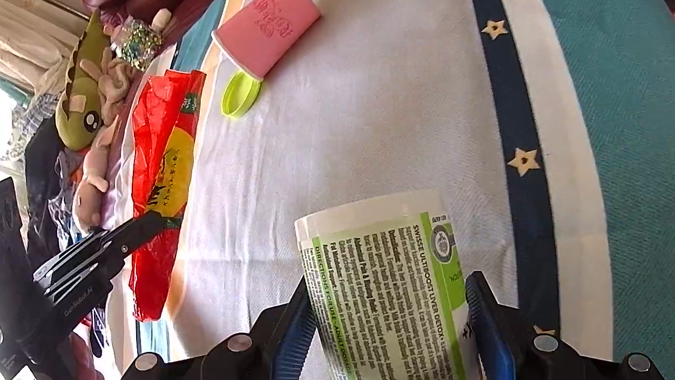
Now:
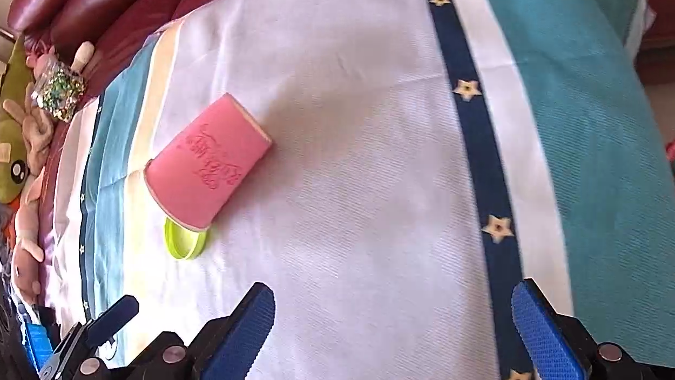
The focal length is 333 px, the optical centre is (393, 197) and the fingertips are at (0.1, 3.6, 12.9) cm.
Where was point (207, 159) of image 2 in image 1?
[266, 13]
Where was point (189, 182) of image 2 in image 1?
[250, 31]
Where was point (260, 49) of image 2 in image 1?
out of view
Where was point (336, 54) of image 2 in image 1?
out of view
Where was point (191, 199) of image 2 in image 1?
[250, 45]
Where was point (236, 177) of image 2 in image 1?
[288, 32]
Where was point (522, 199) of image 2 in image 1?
[515, 8]
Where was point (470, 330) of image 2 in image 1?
[473, 112]
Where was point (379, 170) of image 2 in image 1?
[401, 11]
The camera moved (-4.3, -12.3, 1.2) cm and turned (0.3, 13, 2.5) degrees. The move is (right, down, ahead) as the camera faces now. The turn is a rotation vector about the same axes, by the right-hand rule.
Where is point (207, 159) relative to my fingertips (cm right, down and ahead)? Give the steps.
In image 1: (266, 13)
Lens distortion: too large to triangulate
Depth: about 19.3 cm
Right of the camera: about -12.2 cm
Down from the camera: about -2.5 cm
Offset = (right, down, depth) - fingertips = (-12.2, -2.5, 19.3) - (0.1, 3.6, 12.9) = (-12.3, -6.1, 6.4) cm
Between the fingers? no
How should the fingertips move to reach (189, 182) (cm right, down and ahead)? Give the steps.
In image 1: (250, 31)
Lens distortion: too large to triangulate
Depth: about 19.1 cm
Right of the camera: about -13.6 cm
Down from the camera: about -1.0 cm
Offset = (right, down, depth) - fingertips = (-13.6, -1.0, 19.1) - (0.1, 3.6, 12.9) = (-13.7, -4.6, 6.2) cm
Between the fingers? no
